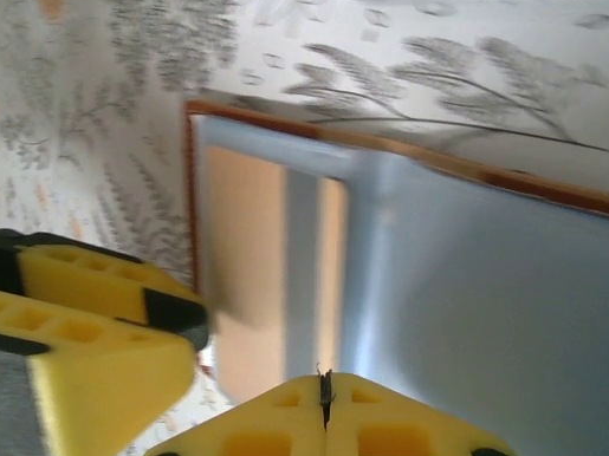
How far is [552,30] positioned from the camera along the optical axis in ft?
0.240

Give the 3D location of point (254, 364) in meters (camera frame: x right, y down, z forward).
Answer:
(-0.016, 0.043, 0.147)

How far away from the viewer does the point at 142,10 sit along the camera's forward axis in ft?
0.533

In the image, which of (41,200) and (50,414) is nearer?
(50,414)

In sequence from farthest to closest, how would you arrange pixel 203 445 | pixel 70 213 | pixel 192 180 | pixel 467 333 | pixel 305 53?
pixel 70 213 > pixel 192 180 > pixel 305 53 > pixel 467 333 > pixel 203 445

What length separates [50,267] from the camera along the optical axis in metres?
0.147

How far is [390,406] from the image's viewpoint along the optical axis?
2.96 inches

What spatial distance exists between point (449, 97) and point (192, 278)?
0.410 ft

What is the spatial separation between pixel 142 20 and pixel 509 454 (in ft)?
0.556

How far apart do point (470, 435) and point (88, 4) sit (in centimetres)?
21.0

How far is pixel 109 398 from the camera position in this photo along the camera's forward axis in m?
0.110

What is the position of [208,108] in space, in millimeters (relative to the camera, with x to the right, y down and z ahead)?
(-30, -38, 147)

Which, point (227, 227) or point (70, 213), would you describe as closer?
point (227, 227)

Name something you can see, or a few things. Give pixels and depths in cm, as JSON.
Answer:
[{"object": "tan card", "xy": [244, 259], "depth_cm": 13.5}]

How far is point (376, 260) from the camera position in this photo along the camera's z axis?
0.104m

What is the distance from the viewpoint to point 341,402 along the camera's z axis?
0.078 m

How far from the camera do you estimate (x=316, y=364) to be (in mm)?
123

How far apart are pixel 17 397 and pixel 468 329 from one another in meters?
0.095
